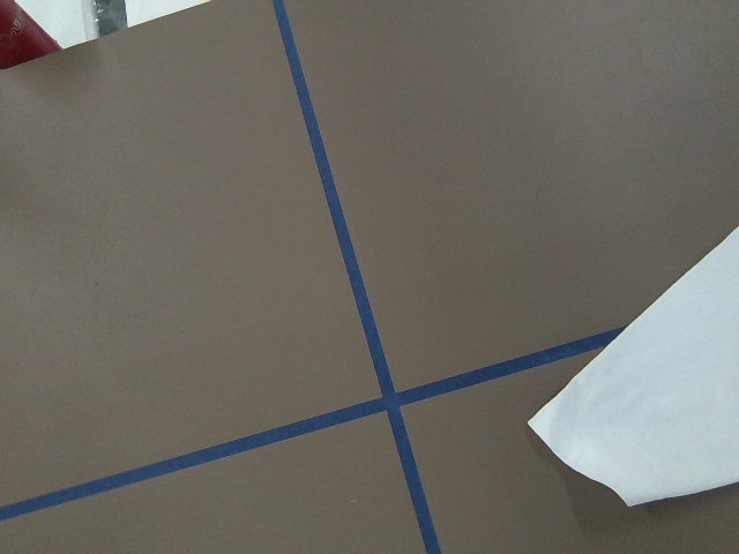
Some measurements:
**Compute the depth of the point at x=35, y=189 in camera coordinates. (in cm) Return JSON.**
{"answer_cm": 47.5}

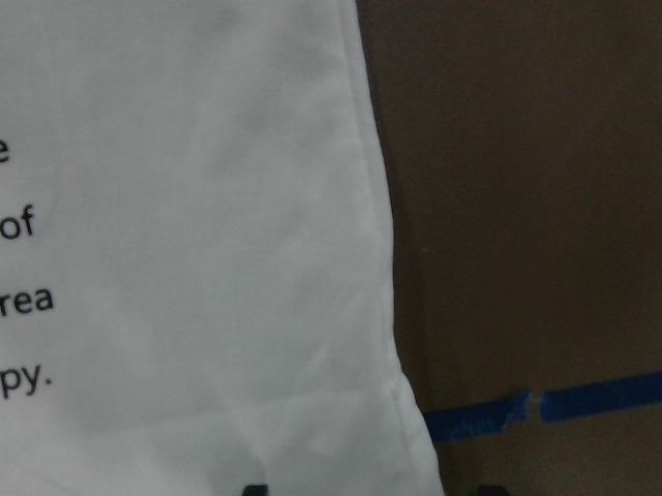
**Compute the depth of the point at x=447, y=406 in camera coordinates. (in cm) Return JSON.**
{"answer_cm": 14.9}

